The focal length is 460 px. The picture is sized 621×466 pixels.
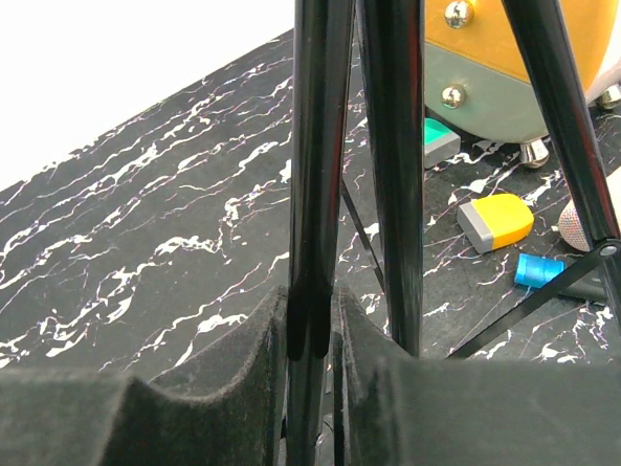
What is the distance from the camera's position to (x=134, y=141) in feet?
1.88

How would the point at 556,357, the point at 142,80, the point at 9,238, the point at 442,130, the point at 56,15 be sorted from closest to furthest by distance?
the point at 556,357 < the point at 442,130 < the point at 9,238 < the point at 56,15 < the point at 142,80

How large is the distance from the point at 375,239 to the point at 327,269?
279mm

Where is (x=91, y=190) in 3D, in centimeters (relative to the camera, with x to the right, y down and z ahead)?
(-24.6, -4.8, 52.4)

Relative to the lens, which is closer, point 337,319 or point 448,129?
point 337,319

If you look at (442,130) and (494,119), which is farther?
(442,130)

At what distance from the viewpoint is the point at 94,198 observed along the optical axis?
1.684 ft

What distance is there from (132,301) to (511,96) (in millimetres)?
371

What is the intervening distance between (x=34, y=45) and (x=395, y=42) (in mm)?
564

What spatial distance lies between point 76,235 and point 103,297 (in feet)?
0.33

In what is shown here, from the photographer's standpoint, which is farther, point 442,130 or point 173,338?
point 442,130

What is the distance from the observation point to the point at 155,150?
1.817 ft

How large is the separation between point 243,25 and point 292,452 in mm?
672

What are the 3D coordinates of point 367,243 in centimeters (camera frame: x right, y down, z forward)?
(5.0, 0.9, 39.4)

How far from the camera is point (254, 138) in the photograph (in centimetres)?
53.3

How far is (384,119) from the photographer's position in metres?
0.12

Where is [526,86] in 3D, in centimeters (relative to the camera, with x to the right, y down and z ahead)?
(17.4, -11.8, 35.8)

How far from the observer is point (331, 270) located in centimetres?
12.5

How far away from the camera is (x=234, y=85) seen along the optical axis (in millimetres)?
624

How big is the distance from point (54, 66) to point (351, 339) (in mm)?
596

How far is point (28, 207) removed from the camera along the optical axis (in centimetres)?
52.4

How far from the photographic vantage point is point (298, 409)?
136mm

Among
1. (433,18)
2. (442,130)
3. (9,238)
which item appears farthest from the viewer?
(9,238)
